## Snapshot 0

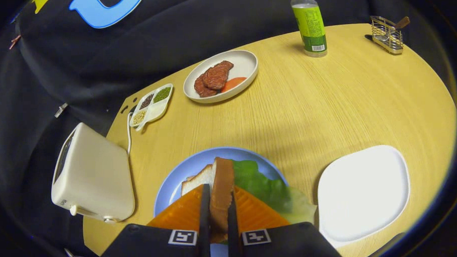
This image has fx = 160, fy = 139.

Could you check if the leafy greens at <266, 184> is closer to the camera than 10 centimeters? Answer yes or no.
no
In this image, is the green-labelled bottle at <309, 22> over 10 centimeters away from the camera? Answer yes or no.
yes
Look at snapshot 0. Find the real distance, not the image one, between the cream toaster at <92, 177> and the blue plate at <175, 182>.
approx 15.0 centimeters
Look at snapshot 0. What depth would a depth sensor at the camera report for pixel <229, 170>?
It's about 14.2 centimeters away.
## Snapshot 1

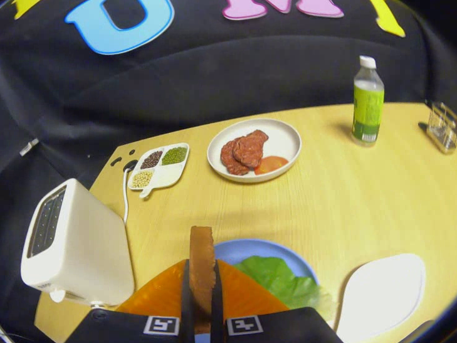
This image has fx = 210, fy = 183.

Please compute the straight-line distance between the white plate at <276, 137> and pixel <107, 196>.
I'd say 46.2 centimeters.
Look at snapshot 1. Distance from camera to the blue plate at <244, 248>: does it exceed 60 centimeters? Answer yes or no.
no
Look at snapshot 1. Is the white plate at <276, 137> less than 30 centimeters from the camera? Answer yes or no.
no
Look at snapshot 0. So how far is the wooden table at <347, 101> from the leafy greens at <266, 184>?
Straight line: 20.5 centimeters.
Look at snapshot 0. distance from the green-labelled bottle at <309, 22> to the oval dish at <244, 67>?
About 21.5 centimeters, straight-line.
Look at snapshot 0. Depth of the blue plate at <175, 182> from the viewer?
23.5 centimeters or so.
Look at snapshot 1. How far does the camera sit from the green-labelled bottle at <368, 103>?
Estimated at 29.3 centimeters.
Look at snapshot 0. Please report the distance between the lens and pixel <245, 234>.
6.9 centimeters.
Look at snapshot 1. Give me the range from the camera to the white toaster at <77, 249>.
Roughly 18.6 centimeters from the viewpoint.
